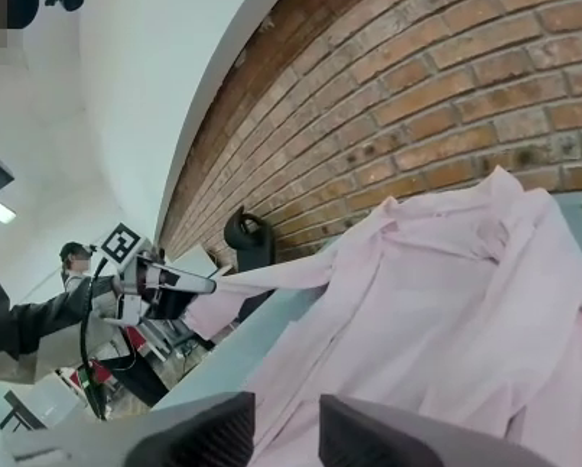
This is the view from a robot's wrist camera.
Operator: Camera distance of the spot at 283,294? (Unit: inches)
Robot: Depth: 20.9 in.
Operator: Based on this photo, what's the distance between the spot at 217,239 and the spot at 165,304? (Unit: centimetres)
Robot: The distance is about 124.9 cm.
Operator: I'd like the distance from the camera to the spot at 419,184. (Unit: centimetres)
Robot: I'd estimate 51.6 cm.
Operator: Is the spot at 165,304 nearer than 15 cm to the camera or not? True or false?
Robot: false
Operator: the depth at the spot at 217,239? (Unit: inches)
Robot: Close to 59.6 in.
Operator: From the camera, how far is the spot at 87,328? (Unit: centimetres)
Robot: About 25.8 cm from the camera.
